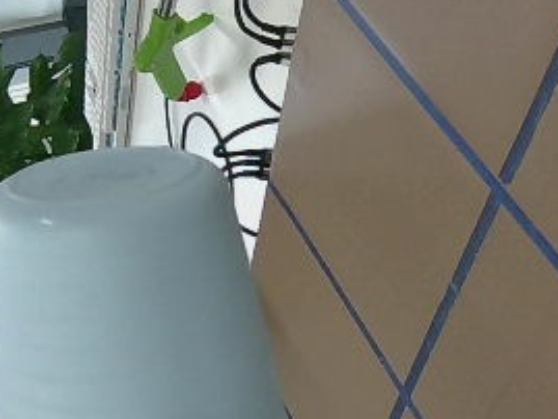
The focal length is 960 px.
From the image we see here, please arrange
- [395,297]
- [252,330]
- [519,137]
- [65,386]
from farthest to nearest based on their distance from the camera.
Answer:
1. [395,297]
2. [519,137]
3. [252,330]
4. [65,386]

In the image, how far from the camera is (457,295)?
652 millimetres

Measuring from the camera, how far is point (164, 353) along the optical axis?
0.22 metres

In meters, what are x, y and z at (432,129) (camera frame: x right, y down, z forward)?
(0.099, -0.052, 0.624)

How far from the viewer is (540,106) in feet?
1.73

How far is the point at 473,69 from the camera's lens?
0.57 m

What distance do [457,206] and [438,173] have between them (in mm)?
26

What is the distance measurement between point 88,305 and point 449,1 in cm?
41.1

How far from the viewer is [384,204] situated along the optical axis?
703mm

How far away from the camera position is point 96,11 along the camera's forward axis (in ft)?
4.59

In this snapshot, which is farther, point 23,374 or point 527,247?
point 527,247

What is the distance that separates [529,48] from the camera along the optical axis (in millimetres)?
519

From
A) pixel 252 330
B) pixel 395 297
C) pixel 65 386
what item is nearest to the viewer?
pixel 65 386

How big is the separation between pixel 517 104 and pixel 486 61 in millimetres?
33

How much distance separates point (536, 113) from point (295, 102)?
29.2 centimetres

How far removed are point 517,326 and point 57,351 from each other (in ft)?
1.42

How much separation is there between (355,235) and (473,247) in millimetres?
155

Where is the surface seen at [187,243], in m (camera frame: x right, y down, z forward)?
(-0.021, 0.008, 0.220)

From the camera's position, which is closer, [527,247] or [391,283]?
[527,247]

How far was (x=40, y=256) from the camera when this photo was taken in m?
0.21

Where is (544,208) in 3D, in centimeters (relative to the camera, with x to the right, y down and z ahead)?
(14.9, -0.1, 54.6)

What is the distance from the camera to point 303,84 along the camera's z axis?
2.515ft

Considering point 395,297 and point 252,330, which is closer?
point 252,330
